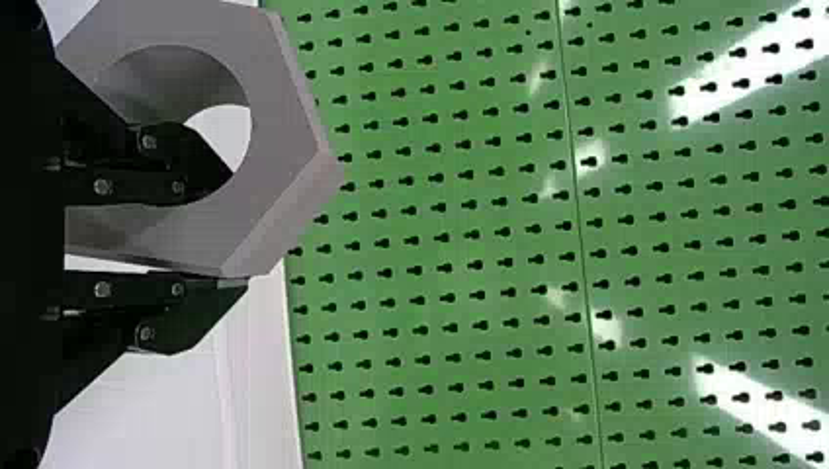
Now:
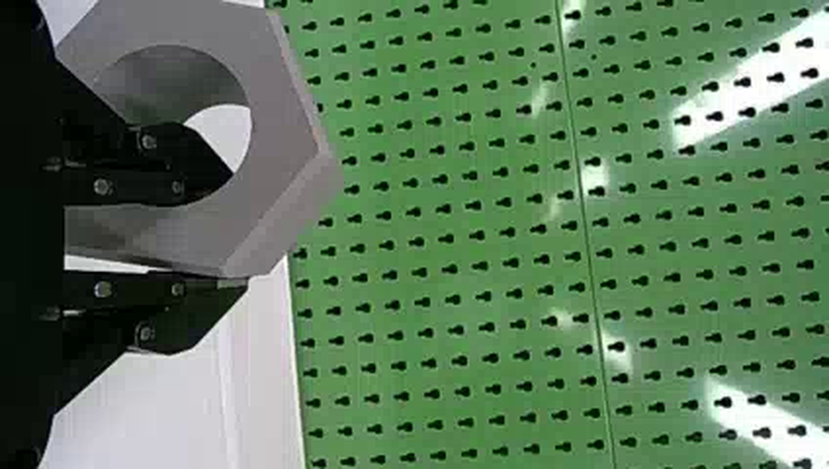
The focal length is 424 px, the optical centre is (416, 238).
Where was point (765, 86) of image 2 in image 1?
[760, 57]
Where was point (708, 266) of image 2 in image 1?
[696, 237]
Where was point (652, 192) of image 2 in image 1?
[643, 163]
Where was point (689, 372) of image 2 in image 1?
[674, 340]
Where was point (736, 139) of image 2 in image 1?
[728, 111]
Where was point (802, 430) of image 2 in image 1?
[779, 395]
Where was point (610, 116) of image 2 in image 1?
[605, 85]
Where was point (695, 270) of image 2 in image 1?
[683, 240]
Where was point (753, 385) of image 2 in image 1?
[735, 353]
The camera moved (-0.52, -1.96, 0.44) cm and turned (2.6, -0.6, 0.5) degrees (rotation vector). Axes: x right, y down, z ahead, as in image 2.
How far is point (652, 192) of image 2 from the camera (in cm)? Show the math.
Same point in image 1: (643, 163)
Lens distortion: small
With the camera's turn undone = (643, 163) rotated by (-2.6, 0.6, -0.5) degrees = (647, 180)
Parallax in y = 180 − 192 = -12 px
Pixels from centre = 180 − 238 = -58 px
Depth = (focal length × move down − pixels from centre × move ahead) ÷ parallax = (424 × (-1.96) − (-58) × 0.44) ÷ (-12) = (-831.04 − (-25.52)) ÷ (-12) = -805.52 ÷ (-12) = 67.1 cm
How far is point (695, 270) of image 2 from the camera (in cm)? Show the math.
Same point in image 1: (683, 240)
Lens distortion: small
With the camera's turn undone = (683, 240) rotated by (-2.6, 0.6, -0.5) degrees = (690, 257)
Parallax in y = 257 − 270 = -13 px
Pixels from centre = 257 − 238 = 19 px
Depth = (focal length × move down − pixels from centre × move ahead) ÷ parallax = (424 × (-1.96) − 19 × 0.44) ÷ (-13) = (-831.04 − 8.36) ÷ (-13) = -839.4 ÷ (-13) = 64.6 cm
